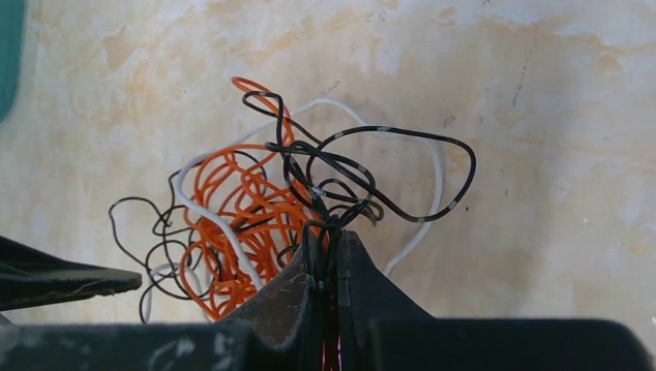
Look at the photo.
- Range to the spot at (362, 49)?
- 21 cm
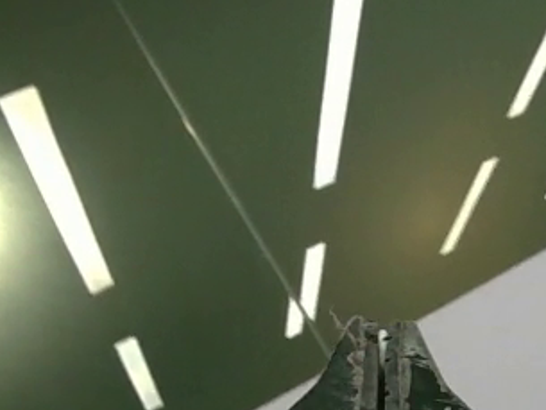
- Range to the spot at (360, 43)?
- 143 cm
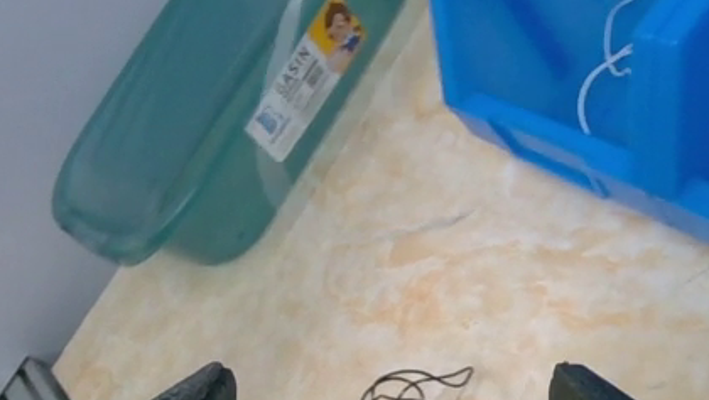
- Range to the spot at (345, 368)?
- 44 cm
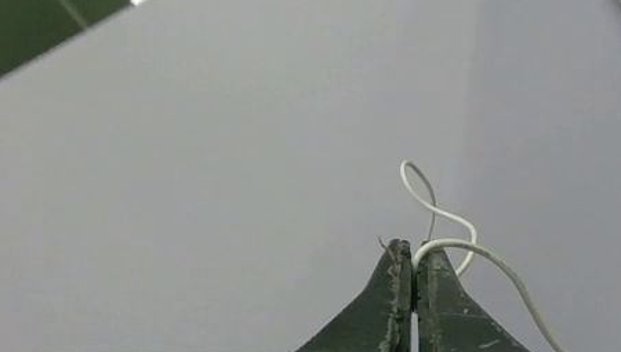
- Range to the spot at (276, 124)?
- 71 cm
